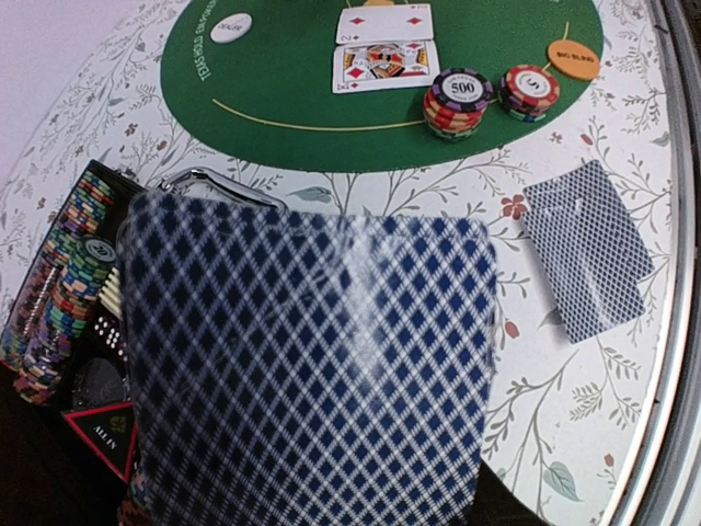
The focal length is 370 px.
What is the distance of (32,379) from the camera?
0.199 metres

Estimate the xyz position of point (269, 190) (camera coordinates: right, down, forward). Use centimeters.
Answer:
(-5.4, -4.8, 25.5)

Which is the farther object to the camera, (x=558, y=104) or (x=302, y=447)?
(x=558, y=104)

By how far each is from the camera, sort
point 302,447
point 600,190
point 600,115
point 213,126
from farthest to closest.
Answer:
point 213,126 > point 600,115 > point 600,190 > point 302,447

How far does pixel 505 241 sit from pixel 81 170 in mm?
396

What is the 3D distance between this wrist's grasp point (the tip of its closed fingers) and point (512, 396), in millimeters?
131

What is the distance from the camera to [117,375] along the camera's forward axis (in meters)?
0.217

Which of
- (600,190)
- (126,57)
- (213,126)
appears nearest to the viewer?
(600,190)

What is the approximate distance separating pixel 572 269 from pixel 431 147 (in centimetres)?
12.2

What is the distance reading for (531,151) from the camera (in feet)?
0.751

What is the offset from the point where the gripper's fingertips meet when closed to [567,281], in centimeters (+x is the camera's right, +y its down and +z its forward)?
(13.0, -3.8, 10.0)

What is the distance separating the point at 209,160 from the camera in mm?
277

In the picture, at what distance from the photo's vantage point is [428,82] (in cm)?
25.9

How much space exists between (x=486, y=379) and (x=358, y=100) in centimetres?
25.1

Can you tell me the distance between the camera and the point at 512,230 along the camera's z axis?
215 millimetres

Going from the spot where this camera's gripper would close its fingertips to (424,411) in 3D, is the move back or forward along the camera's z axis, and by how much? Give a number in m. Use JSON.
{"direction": "back", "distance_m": 0.037}

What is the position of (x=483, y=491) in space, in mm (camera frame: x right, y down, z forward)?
(27, 46, 61)

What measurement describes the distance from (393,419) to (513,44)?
1.052 feet

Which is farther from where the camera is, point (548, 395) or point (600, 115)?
point (600, 115)

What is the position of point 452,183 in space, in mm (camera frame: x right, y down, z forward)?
(68, -48, 232)

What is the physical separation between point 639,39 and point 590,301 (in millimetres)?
287

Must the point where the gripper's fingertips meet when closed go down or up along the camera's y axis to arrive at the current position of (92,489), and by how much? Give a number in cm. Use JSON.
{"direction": "down", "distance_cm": 9.7}

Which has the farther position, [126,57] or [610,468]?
[126,57]

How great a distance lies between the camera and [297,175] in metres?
0.255

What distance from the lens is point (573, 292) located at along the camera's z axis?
0.627ft

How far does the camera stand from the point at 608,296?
186 mm

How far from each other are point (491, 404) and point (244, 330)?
0.588ft
